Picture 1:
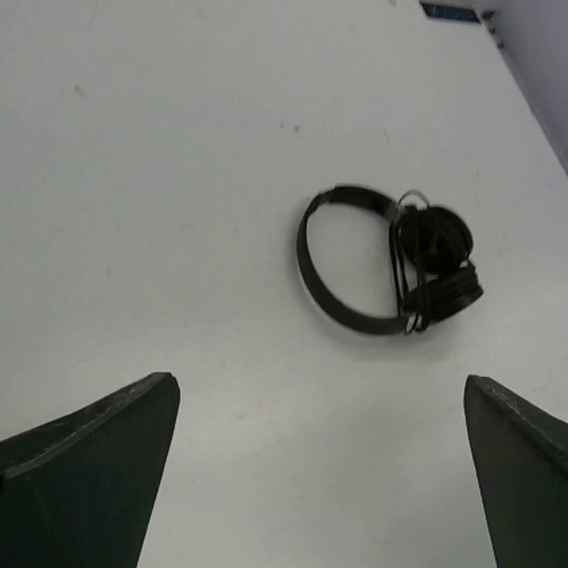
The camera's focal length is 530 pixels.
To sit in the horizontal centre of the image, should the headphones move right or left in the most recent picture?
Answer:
left
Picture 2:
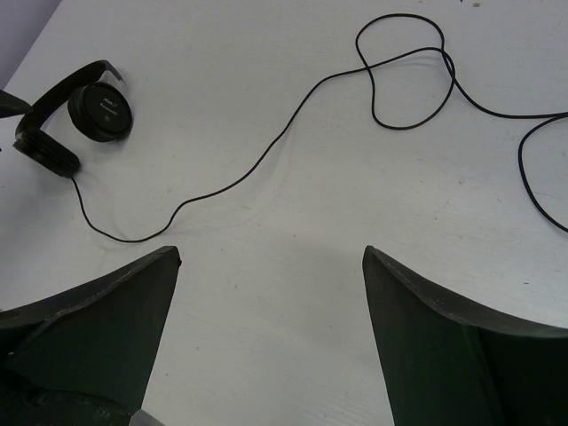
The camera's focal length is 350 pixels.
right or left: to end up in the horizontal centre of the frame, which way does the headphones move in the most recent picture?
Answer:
right
